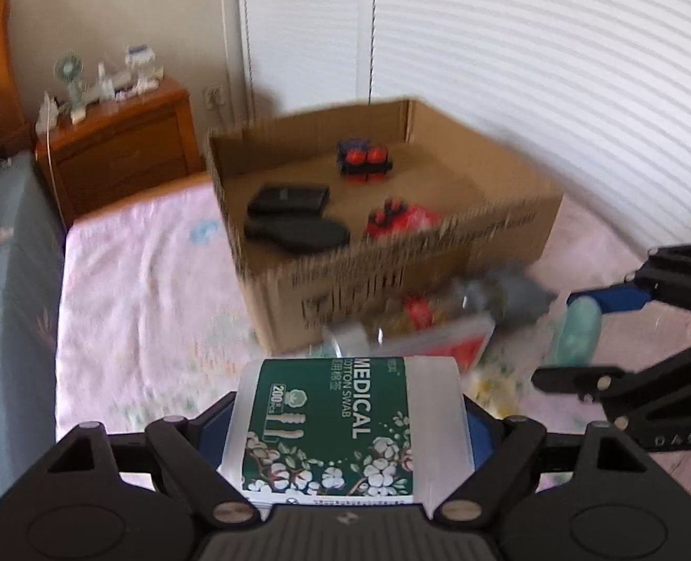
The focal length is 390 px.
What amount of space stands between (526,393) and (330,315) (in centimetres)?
14.4

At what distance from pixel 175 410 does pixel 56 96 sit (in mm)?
1283

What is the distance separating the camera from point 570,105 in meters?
0.466

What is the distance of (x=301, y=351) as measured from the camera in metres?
0.260

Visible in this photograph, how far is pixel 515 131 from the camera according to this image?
0.572 m

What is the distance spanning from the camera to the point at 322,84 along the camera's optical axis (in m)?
0.995

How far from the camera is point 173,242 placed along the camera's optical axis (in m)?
0.349

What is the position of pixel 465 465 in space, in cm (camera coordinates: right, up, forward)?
(3.6, -5.5, 10.3)

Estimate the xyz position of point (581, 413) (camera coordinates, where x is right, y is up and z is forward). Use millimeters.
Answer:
(165, -90, 223)

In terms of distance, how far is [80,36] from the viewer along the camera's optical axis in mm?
880

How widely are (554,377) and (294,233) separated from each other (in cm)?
21.5

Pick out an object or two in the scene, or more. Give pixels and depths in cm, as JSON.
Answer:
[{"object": "teal case", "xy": [580, 329], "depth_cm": 18.0}, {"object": "cotton swab box", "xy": [346, 425], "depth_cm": 11.6}]

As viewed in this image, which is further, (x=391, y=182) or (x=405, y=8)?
(x=405, y=8)

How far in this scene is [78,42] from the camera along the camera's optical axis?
0.889 meters

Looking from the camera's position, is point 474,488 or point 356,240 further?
point 356,240

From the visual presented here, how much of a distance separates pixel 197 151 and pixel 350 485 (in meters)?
1.191

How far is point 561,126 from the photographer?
49.6 centimetres

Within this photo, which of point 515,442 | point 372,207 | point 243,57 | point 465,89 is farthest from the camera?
point 243,57
